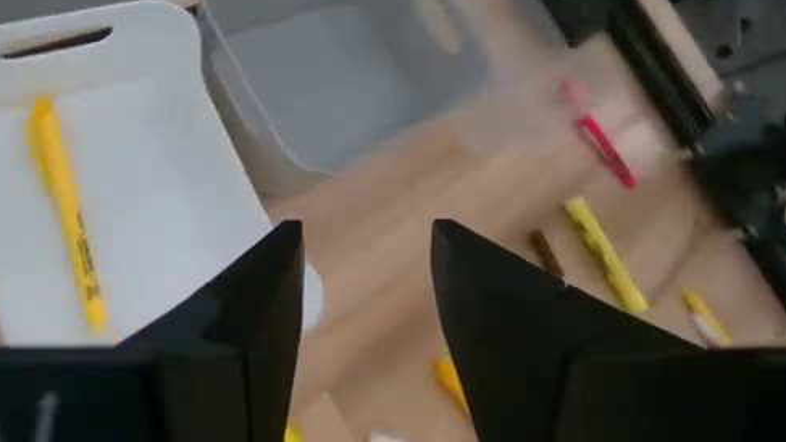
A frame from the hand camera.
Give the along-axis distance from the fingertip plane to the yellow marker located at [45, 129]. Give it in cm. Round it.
19 centimeters
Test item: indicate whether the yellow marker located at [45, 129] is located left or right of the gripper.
Left
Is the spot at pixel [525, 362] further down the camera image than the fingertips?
Yes
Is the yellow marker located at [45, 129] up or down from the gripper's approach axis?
Down
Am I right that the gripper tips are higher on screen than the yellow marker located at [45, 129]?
No
